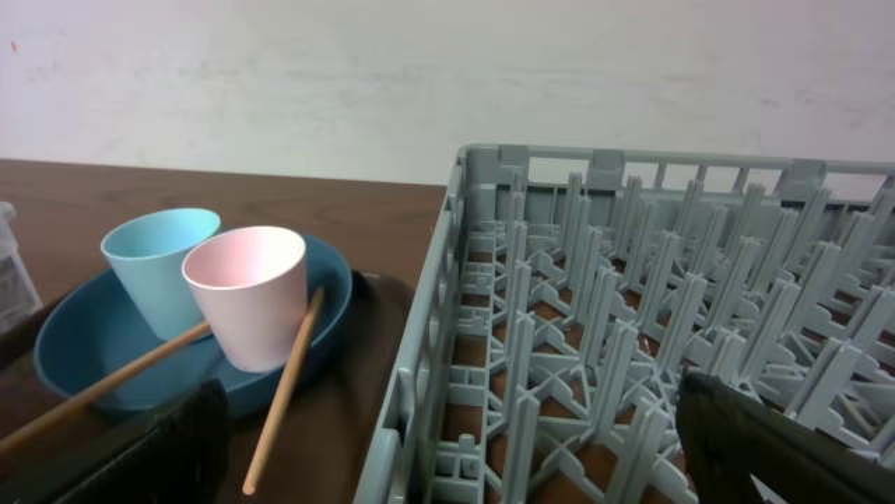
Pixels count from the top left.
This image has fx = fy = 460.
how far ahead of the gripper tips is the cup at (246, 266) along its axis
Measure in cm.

22.0 cm

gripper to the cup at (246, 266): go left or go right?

left

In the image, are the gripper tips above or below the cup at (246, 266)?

below

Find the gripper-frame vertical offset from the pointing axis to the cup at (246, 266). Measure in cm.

down: 7.6 cm

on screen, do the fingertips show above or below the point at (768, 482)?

above

